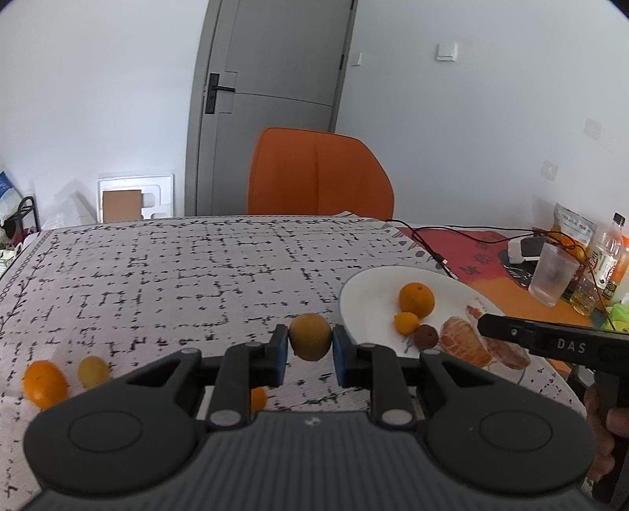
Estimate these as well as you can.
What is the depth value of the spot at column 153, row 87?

Maybe 1.18 m.

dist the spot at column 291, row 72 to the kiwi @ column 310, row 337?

I get 1.72 m.

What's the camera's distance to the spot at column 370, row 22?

Estimated at 1.23 m.

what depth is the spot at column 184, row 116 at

Its depth is about 1.33 m.

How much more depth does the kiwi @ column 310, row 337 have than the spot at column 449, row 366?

The kiwi @ column 310, row 337 is farther by 0.05 m.

